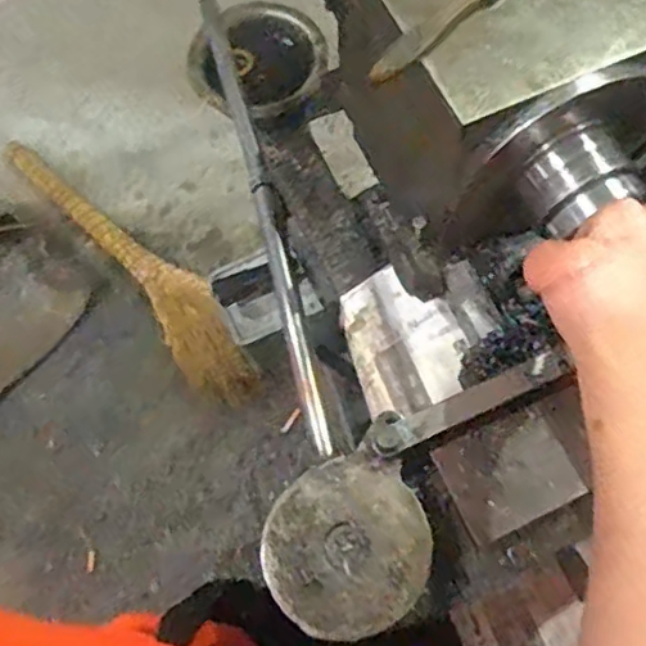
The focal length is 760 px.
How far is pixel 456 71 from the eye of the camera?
423 mm

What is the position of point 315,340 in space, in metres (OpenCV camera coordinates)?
(-0.009, 0.021, 0.896)

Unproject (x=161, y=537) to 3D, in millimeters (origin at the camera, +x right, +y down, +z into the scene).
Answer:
(-276, 367, 1330)

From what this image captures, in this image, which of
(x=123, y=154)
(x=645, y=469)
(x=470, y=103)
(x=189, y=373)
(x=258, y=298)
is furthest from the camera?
(x=123, y=154)

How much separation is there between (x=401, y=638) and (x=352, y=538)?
26.2 cm

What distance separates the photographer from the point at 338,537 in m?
0.461

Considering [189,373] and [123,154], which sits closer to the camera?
[189,373]

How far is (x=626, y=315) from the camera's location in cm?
37.2

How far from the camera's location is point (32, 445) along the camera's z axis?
1408mm

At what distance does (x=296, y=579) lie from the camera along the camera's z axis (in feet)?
1.489

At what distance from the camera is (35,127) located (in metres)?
1.652

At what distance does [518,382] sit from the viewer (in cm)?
47.9

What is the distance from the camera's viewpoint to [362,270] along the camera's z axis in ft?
2.344

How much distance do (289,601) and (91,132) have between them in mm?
1429

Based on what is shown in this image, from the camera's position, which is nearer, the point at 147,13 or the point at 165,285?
the point at 165,285

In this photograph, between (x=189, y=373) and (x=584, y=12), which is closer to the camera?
(x=584, y=12)

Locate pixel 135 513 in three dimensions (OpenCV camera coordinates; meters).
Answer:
(-0.326, 0.330, 1.353)

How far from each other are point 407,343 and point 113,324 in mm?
940

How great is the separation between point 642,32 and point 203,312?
1097 millimetres

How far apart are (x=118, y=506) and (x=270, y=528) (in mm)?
972

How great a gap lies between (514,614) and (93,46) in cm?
149.8

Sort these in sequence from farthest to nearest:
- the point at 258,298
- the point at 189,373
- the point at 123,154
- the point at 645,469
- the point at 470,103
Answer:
the point at 123,154, the point at 189,373, the point at 258,298, the point at 470,103, the point at 645,469

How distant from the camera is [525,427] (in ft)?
1.586
